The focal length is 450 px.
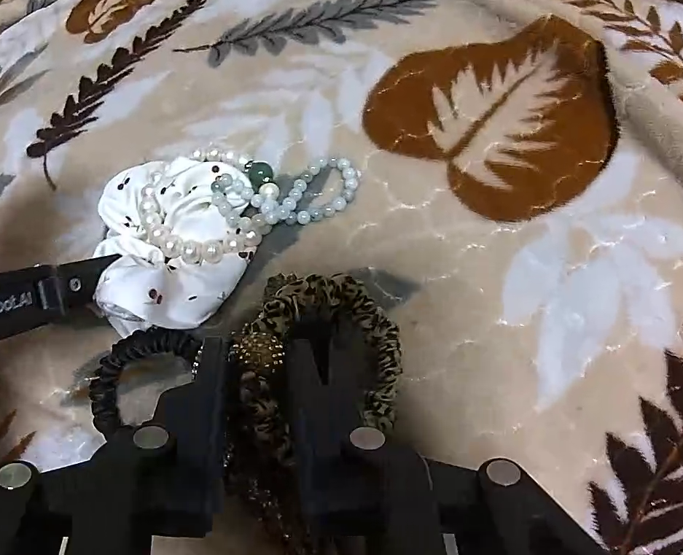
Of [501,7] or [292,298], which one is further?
[501,7]

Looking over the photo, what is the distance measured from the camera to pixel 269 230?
191 mm

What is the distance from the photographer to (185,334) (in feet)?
0.55

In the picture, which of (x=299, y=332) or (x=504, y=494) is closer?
(x=504, y=494)

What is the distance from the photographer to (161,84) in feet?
0.85

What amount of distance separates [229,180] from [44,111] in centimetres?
22.6

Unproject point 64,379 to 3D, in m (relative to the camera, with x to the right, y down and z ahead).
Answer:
(-0.123, 0.050, 0.171)

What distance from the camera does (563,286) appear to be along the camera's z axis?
0.16m

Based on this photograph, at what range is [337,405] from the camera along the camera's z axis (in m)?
0.09

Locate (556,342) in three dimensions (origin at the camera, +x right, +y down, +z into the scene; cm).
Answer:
(7.9, 2.5, 14.9)

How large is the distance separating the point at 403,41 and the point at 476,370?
18.9 cm

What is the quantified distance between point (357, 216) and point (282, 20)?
0.582 feet

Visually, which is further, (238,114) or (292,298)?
(238,114)

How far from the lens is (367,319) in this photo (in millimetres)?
145

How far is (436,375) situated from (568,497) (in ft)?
0.22

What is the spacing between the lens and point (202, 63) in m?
0.26

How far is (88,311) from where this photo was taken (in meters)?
0.18

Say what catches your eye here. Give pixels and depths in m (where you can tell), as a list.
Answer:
- pale green bead bracelet [318,188]
- leopard scrunchie [318,316]: 0.145 m
- black hair tie [114,374]
- beige leaf-print blanket [514,286]: 0.161 m
- leopard-print scrunchie [375,342]: 0.143 m
- white scrunchie [162,297]: 0.167 m
